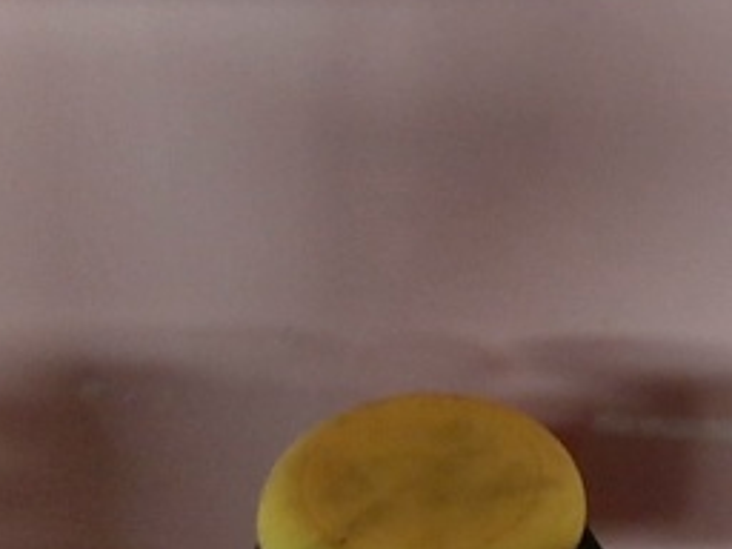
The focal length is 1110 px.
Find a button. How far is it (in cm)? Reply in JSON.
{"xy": [421, 518], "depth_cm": 12.7}
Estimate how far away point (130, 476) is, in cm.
19.0
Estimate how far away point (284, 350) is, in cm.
17.9
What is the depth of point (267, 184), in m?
0.17
